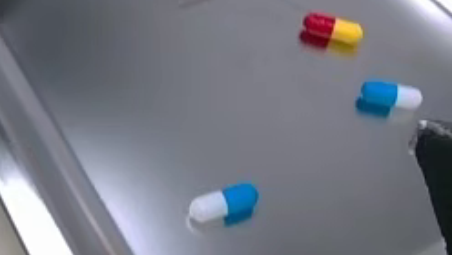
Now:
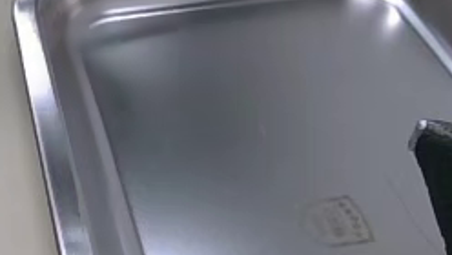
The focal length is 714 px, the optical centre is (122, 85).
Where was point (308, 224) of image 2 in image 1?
out of view
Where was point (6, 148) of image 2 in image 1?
out of view
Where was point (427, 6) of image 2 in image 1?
out of view
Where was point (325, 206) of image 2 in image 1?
out of view
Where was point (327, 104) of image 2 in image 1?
out of view
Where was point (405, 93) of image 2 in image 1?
out of view
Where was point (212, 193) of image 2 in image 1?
out of view
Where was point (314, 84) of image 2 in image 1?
out of view
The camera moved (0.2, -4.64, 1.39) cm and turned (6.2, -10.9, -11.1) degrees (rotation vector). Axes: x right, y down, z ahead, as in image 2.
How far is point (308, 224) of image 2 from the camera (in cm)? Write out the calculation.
In image 1: out of view, so can't triangulate
Estimated depth ≈ 24.7 cm
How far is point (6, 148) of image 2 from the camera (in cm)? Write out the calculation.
In image 1: out of view, so can't triangulate
Estimated depth ≈ 27.2 cm
